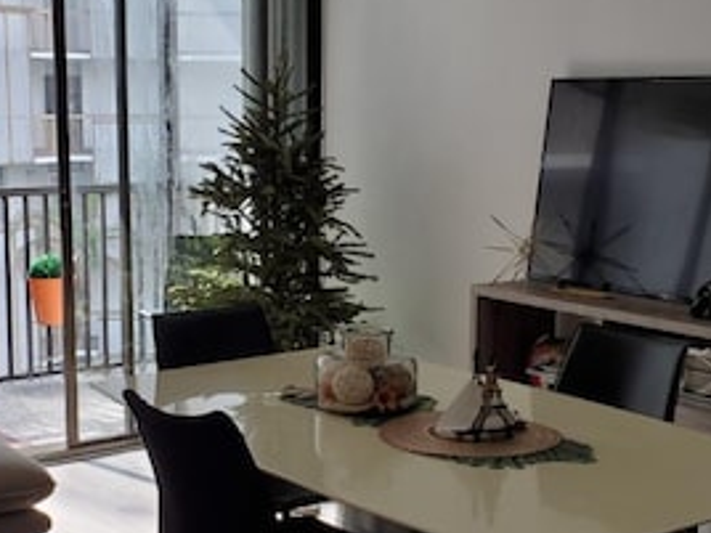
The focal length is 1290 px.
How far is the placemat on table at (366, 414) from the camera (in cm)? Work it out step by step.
Opposite edges: (276, 397), (433, 407)
Actual size ≈ 35.8 cm
Size in pixels = √((433 − 276)² + (407 − 397)²) = 157 px
Distance from the camera = focal length × actual size ÷ size in pixels = 1290 × 35.8 ÷ 157 = 294.2 cm
